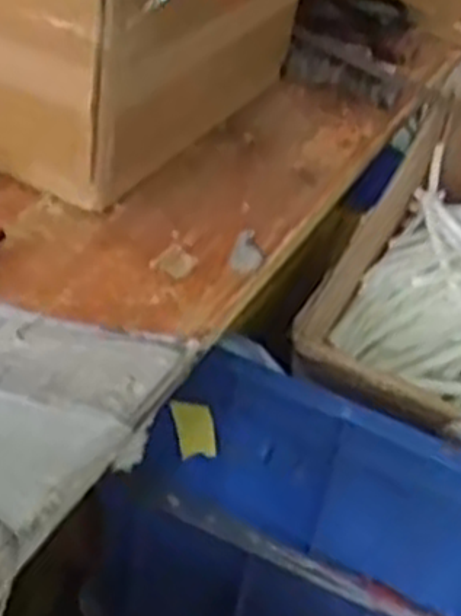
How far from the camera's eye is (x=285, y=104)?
0.973 m

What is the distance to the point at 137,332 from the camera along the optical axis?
2.264ft

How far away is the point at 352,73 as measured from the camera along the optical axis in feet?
3.239

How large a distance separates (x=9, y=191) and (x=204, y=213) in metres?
0.151

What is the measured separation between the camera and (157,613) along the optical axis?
3.541 ft

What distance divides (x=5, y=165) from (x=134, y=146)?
0.109 metres

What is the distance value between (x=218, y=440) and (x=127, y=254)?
209mm

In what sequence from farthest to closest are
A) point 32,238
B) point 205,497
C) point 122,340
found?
point 205,497 > point 32,238 > point 122,340

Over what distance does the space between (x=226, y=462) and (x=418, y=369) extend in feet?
0.636

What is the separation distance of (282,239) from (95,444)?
26.5cm

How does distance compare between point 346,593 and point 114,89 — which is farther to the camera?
point 346,593

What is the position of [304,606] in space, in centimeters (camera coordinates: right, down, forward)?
(7.0, 28.1, 96.5)

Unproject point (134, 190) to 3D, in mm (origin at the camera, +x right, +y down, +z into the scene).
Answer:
(-75, -92, 813)

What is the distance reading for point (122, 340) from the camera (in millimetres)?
680

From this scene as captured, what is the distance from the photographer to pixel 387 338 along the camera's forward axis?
0.975 metres

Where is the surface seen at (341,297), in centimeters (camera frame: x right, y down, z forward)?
(11.1, -1.0, 104.3)

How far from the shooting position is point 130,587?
1.085 meters

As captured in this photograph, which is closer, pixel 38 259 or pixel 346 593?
pixel 38 259

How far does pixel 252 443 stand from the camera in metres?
0.864

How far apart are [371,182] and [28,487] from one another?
2.001 feet

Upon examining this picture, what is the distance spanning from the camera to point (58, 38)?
2.331 feet

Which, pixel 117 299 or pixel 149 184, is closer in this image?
pixel 117 299

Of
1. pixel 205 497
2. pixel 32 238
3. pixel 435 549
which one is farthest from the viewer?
pixel 205 497
